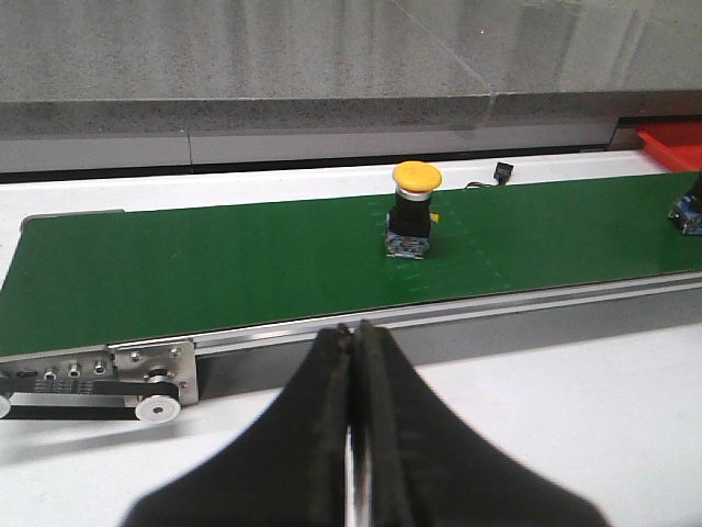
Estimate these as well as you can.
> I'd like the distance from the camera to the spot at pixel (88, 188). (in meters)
0.61m
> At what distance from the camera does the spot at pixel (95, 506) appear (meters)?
0.33m
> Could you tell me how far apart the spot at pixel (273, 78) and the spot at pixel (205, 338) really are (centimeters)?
39cm
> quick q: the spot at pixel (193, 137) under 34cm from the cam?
No
